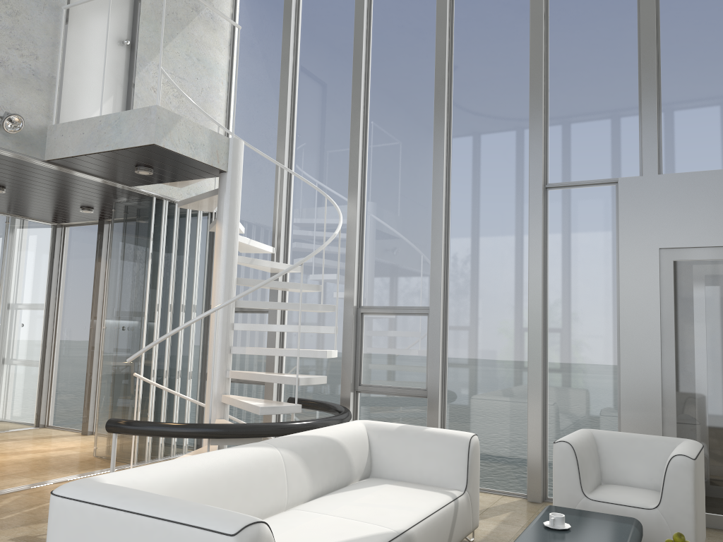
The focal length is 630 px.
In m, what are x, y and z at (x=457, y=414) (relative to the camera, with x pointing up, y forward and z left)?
(-1.31, 5.71, -0.87)

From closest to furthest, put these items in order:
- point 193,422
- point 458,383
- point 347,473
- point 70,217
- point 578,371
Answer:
1. point 347,473
2. point 578,371
3. point 458,383
4. point 193,422
5. point 70,217

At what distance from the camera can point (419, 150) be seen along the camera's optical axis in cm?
618

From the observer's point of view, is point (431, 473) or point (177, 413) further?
point (177, 413)

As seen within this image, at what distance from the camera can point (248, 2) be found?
743cm

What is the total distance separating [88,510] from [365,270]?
4259 millimetres

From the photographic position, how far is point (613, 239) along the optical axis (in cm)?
525

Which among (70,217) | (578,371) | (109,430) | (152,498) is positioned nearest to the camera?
(152,498)

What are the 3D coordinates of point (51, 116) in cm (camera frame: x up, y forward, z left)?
(131, 531, 263)

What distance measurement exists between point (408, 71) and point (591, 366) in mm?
3353

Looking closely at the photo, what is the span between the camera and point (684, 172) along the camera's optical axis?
496cm

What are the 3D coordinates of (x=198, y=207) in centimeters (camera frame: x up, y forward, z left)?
(63, 618, 161)

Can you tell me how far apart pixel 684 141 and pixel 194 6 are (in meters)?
5.17

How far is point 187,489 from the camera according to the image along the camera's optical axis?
2.76 m

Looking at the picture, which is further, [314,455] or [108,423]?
[108,423]

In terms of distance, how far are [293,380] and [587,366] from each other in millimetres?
2461

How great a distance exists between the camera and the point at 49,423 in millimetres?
8223

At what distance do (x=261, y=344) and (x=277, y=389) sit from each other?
0.53 metres

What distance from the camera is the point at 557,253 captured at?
5.45m

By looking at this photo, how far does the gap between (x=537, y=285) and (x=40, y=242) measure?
642cm

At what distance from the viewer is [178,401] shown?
6.62m

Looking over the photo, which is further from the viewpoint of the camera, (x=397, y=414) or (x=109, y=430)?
(x=397, y=414)

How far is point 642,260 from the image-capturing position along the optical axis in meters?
5.03
